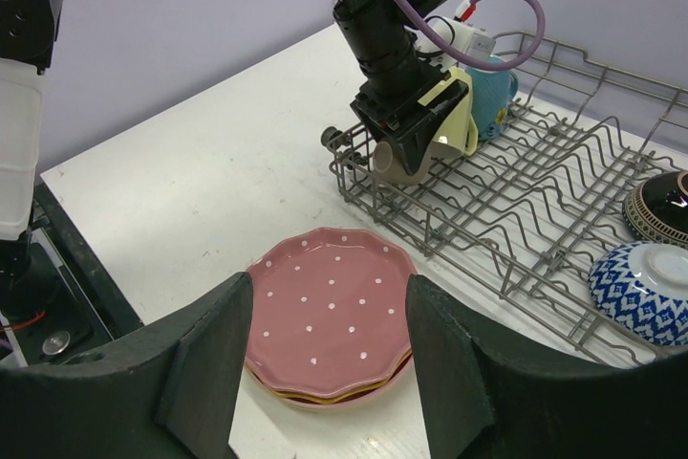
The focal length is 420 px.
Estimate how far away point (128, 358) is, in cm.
7.1
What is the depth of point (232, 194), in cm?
62.2
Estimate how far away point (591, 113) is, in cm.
65.8
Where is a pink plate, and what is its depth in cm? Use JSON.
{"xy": [329, 338], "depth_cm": 39.8}
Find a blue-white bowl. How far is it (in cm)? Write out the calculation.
Pixel: (653, 284)
Opposite edges: (632, 331), (680, 247)
Size in the image = √((680 - 632)² + (331 - 247)²) = 97 px
Real size ≈ 9.6 cm
Depth = focal length × real size / size in the image = 420 × 9.6 / 97 = 41.6 cm
